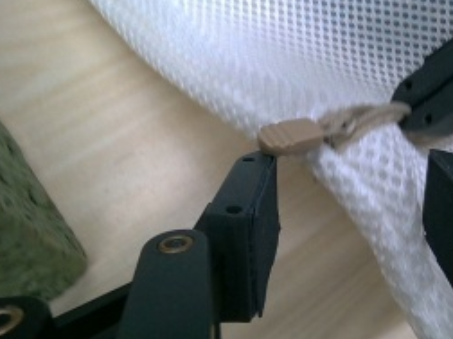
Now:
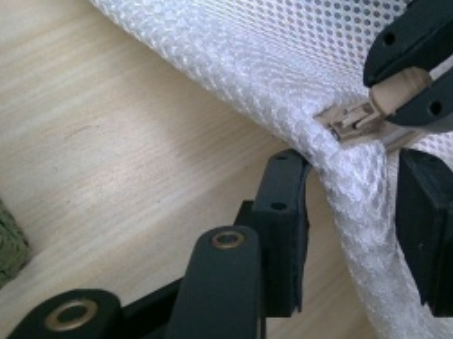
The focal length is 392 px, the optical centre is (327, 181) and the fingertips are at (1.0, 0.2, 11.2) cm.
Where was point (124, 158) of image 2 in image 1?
[165, 181]
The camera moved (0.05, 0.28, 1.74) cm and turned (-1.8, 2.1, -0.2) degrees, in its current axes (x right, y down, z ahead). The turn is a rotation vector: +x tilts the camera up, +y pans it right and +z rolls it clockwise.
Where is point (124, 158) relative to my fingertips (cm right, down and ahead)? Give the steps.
Match in image 1: (165, 181)
Lens distortion: small
With the camera's turn undone = (165, 181) rotated by (1.8, -2.1, 0.2) degrees = (148, 168)
Disparity in x = 148 - 124 = 24 px
Pixels from centre = 148 - 327 = -179 px
Depth = (focal length * move right - pixels from centre * move ahead) / disparity = (392 * 0.05 - (-179) * 1.74) / 24 = (19.6 - (-311.46)) / 24 = 331.06 / 24 = 13.8 cm
Right of the camera = (x - centre x) * depth / focal length = (124 - 327) * 13.8 / 392 = -7.1 cm
Down from the camera = (y - centre y) * depth / focal length = (158 - 181) * 13.8 / 392 = -0.8 cm
From the fingertips = (right, down, depth) - fingertips = (-7.1, -0.8, 13.8) - (1.0, 0.2, 11.2) = (-8.1, -1.0, 2.6) cm
Between the fingers? no
